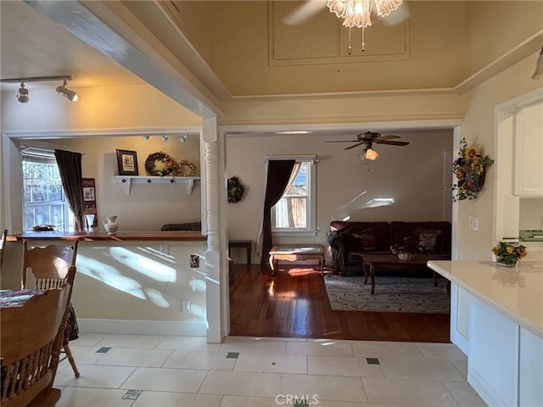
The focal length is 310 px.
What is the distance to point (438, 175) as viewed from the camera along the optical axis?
627cm

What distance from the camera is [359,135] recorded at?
4164 mm

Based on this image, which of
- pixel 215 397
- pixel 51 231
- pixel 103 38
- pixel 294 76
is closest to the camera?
pixel 103 38

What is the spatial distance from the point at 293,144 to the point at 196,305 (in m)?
4.11

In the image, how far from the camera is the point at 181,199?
5.79 meters

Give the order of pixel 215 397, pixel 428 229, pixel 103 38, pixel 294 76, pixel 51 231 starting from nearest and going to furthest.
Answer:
pixel 103 38
pixel 215 397
pixel 294 76
pixel 51 231
pixel 428 229

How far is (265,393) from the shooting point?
2283 millimetres

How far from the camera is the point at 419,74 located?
9.35 feet

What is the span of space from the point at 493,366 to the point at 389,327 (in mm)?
1383

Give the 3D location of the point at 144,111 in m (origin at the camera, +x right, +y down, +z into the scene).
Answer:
(-1.27, -0.92, 3.12)

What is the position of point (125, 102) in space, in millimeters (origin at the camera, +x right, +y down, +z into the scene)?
(-1474, -1021, 3141)

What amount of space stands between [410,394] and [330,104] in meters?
2.46

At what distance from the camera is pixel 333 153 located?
6375mm

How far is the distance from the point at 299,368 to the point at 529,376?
1.53m

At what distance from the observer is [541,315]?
1.35 m

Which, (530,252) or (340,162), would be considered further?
(340,162)

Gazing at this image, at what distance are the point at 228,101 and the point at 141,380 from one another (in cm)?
251

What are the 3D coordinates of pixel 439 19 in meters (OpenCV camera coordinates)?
(1.50, -1.64, 2.79)

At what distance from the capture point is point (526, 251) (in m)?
2.34

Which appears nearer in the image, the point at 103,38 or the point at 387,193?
the point at 103,38

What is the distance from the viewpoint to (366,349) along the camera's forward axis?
2.89 metres

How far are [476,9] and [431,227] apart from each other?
158 inches
